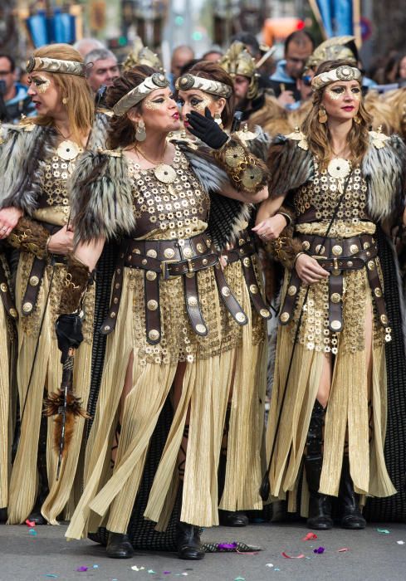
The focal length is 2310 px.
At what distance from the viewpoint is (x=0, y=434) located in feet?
39.3

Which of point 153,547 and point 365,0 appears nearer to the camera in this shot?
point 153,547

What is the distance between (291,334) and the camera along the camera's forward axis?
11.8 m

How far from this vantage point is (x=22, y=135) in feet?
39.4

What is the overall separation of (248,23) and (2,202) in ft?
126

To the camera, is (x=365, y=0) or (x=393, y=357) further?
(x=365, y=0)

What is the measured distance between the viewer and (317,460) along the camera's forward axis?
38.2 feet

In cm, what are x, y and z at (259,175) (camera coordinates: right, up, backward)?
(26, 53, -1060)

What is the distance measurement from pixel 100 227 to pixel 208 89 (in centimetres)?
195

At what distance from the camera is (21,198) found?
11.8m

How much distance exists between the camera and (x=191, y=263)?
10.4 metres

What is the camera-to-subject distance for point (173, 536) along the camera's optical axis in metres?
10.6

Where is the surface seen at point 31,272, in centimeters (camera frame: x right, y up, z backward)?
(-89, 9, -1197)

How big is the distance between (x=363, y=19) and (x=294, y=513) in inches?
737

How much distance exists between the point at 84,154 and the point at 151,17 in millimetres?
43083

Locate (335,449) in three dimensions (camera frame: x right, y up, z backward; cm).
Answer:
(66, -79, -1154)

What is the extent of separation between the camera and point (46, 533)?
11328mm

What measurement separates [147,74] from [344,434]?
2215 millimetres

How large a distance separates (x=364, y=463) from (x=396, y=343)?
808mm

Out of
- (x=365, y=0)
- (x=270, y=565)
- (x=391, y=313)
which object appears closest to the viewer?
(x=270, y=565)

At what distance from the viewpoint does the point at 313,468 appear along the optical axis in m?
11.6

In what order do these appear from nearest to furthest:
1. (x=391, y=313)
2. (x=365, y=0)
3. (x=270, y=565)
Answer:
(x=270, y=565), (x=391, y=313), (x=365, y=0)
